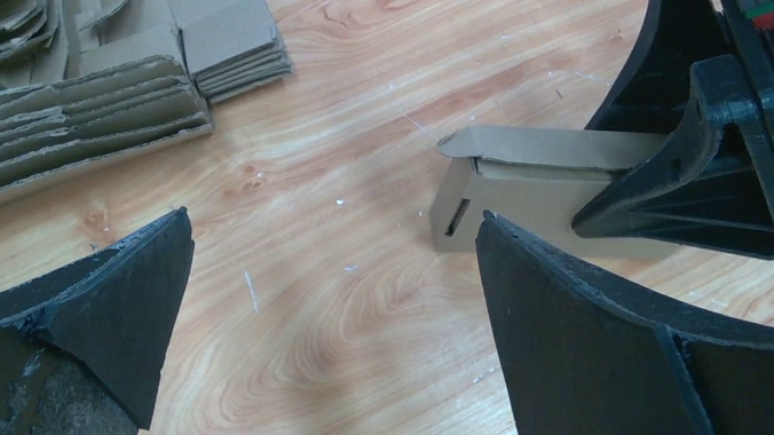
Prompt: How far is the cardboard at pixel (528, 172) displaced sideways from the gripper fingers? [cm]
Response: 8.3 cm right

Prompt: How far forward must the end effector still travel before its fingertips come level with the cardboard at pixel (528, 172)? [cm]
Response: 5.1 cm

